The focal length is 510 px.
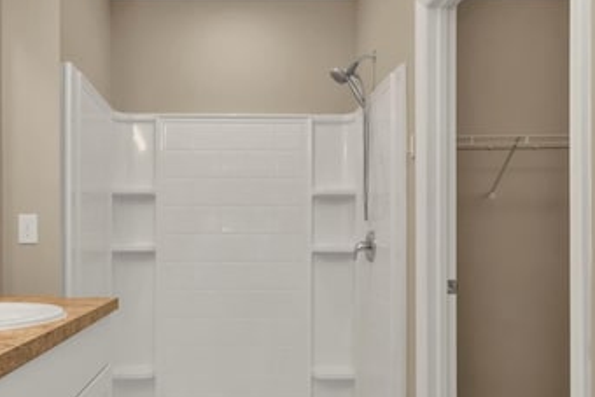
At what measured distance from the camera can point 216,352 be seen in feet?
9.22

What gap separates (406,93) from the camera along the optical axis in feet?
7.16

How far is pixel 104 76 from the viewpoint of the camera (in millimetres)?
2686

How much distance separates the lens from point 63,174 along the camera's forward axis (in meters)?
1.92

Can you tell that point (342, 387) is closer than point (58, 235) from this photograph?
No

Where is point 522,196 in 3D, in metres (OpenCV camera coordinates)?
(1.25, 0.01, 3.13)

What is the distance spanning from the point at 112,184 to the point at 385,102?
1479mm

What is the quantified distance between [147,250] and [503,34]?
237 centimetres

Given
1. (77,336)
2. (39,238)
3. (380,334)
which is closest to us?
(77,336)

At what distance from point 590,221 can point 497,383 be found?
2226mm

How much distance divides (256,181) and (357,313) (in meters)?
0.95

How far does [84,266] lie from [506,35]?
2656mm

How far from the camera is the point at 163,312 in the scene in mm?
2782

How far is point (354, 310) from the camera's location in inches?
116

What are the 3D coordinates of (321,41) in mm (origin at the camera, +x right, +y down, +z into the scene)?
(111, -902, 3082)

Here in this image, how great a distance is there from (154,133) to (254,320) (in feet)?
4.01

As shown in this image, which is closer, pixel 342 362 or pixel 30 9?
pixel 30 9

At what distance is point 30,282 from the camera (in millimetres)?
1826

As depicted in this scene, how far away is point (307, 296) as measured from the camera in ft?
9.59

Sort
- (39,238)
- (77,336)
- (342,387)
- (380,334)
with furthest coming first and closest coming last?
1. (342,387)
2. (380,334)
3. (39,238)
4. (77,336)

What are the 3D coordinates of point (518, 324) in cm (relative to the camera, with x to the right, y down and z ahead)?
(125, 74, 308)

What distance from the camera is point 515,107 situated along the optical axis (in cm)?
317

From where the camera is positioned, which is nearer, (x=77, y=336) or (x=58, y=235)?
(x=77, y=336)
